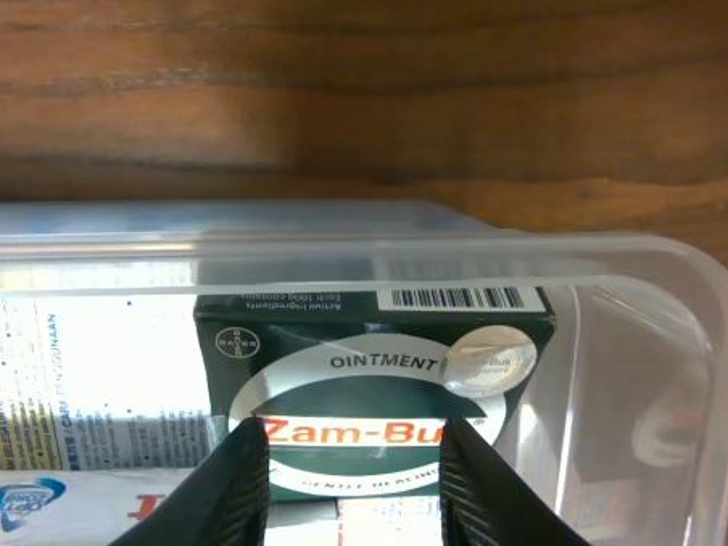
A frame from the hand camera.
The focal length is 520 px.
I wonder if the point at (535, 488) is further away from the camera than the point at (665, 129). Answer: yes
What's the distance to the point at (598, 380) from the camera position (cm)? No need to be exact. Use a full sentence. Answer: The distance between the lens and the point at (598, 380) is 19 cm.
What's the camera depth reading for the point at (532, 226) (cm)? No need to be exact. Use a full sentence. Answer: The camera is separated from the point at (532, 226) by 17 cm.
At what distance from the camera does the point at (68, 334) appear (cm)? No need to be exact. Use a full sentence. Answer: The point at (68, 334) appears at a camera distance of 13 cm.
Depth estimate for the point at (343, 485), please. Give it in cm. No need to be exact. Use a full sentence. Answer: Looking through the camera, the point at (343, 485) is about 11 cm away.
